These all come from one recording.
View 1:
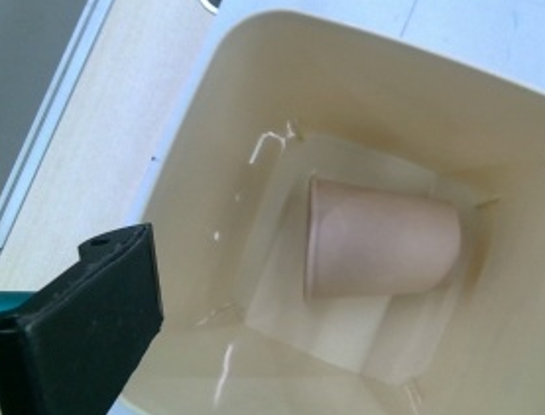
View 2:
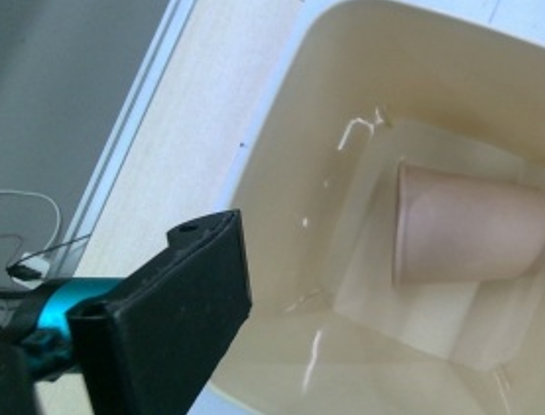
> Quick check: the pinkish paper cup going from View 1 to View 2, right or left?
right
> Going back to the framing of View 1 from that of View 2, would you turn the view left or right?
right
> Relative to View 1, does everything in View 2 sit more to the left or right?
right
